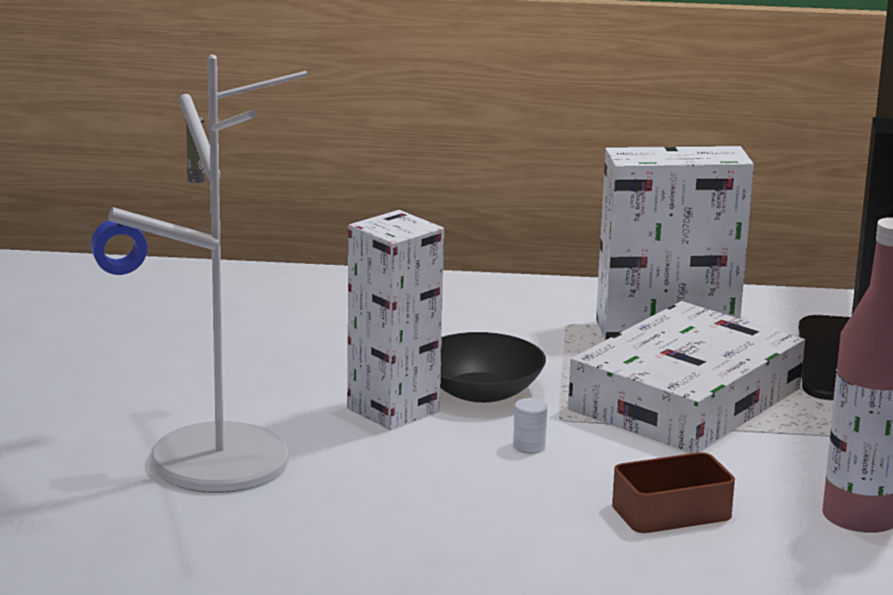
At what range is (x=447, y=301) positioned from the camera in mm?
2514

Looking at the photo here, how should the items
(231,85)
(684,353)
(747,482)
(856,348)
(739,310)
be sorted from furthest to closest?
(231,85), (739,310), (684,353), (747,482), (856,348)

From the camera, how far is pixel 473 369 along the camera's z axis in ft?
7.608

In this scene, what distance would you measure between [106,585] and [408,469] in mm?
357

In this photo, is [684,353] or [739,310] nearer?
[684,353]

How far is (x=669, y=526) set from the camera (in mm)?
2004

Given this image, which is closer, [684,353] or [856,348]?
[856,348]

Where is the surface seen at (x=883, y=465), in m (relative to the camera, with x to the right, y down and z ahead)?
(0.411, 0.158, 1.982)

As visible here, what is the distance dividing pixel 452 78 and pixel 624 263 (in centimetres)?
42.6

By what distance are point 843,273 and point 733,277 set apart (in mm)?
388

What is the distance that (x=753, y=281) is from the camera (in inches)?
108.24

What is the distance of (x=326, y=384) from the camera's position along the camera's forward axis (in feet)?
7.511

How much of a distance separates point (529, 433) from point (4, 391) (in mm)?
571

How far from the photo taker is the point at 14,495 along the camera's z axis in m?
2.038

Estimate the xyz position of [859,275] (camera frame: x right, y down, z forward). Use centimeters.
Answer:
(45.5, -2.4, 232.0)

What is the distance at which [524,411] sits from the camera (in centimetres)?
213.0

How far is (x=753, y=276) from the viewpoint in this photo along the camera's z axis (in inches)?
108.14

